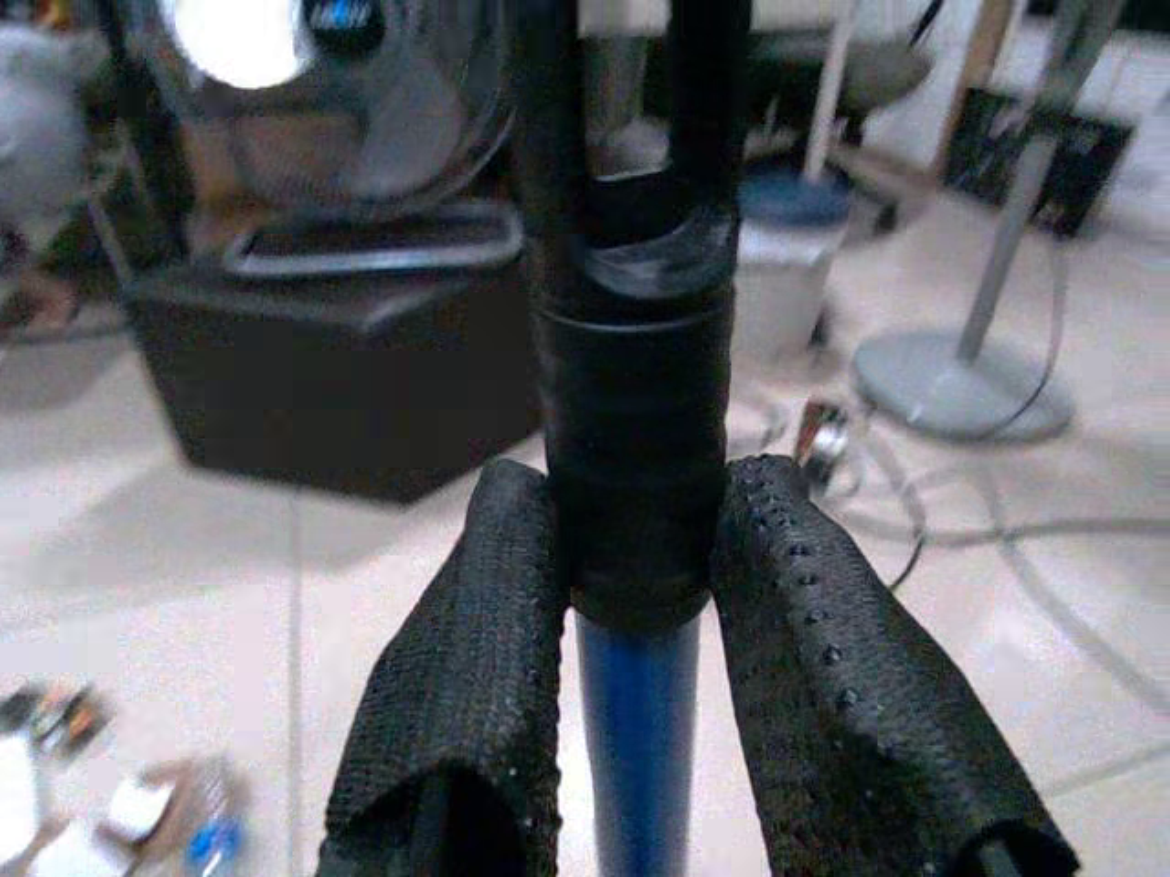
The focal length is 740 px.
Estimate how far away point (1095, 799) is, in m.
0.748
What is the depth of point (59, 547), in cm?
96.8
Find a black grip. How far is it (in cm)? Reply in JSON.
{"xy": [883, 771], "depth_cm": 5.4}
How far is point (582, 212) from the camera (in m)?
0.070
